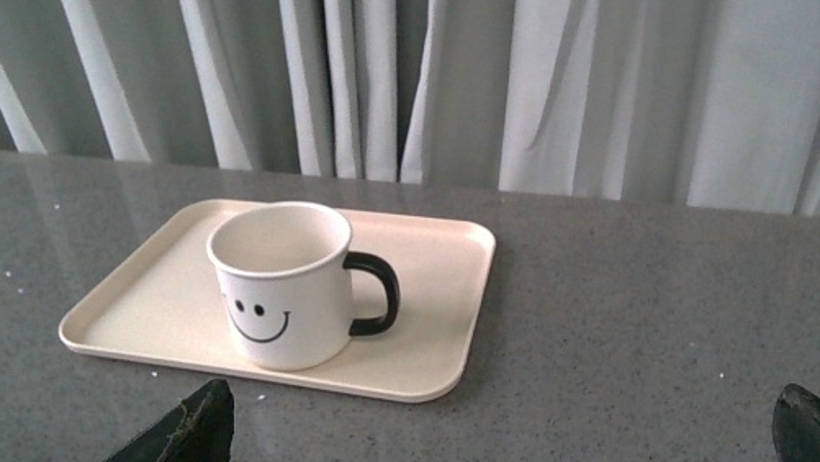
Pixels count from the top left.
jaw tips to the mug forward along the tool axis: 34.5 centimetres
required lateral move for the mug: Left
